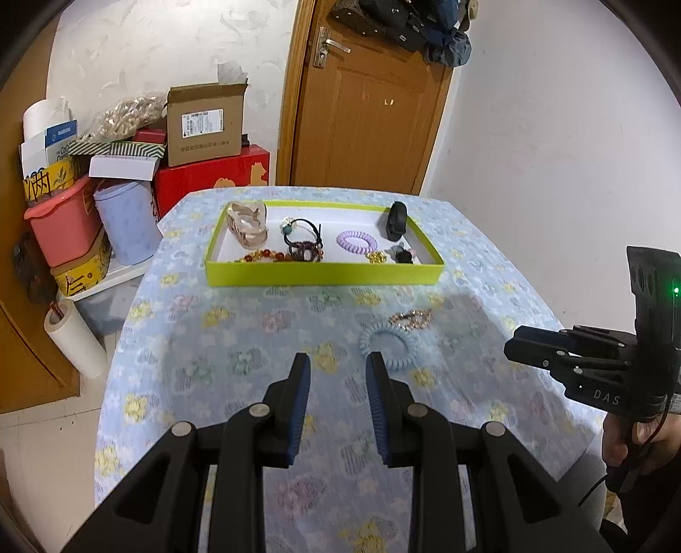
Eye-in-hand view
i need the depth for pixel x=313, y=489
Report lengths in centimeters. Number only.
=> 13.7
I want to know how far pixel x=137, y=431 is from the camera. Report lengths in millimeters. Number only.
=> 134
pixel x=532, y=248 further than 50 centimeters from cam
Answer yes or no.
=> Yes.
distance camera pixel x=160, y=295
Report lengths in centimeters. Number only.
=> 23.7
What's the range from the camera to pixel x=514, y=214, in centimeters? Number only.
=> 107.6
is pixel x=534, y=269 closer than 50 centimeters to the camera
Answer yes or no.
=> No.
